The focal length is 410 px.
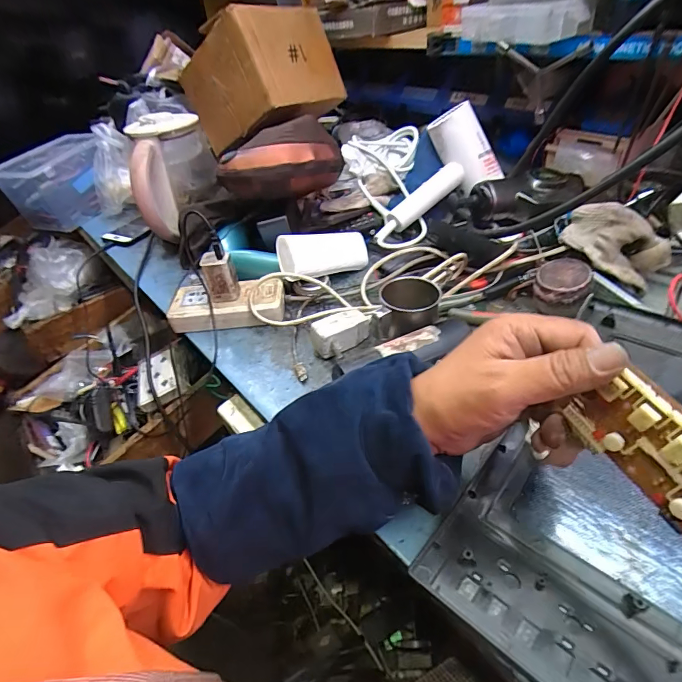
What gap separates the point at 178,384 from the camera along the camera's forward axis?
0.593 meters

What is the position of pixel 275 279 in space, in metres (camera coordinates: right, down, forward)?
(-0.090, -0.085, 0.568)

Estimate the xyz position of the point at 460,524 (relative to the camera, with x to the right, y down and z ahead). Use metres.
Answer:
(0.093, 0.143, 0.319)

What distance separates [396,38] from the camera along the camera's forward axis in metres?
0.726

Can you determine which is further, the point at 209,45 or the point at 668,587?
the point at 209,45

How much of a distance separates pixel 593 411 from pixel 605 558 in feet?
0.418

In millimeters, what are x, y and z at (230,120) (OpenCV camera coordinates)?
(-201, -401, 749)

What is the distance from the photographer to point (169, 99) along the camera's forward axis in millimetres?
796

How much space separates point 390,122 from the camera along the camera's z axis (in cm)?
85.1

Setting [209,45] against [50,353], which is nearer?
[209,45]

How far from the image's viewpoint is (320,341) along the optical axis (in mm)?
475

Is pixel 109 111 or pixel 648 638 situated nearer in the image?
pixel 648 638

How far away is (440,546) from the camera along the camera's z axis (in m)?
0.304

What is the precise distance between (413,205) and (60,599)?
60.5cm

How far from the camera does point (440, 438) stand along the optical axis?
0.905 ft

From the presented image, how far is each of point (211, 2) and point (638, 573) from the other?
1.210 m

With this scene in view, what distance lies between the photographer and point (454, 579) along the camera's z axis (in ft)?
0.944

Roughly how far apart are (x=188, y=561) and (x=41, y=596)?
129 mm

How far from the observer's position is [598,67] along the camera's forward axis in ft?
1.564

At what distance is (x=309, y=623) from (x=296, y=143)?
1.020 meters

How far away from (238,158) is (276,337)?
0.254m

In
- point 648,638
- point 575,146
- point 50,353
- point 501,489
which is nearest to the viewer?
point 648,638

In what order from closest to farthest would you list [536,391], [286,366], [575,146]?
[536,391]
[286,366]
[575,146]
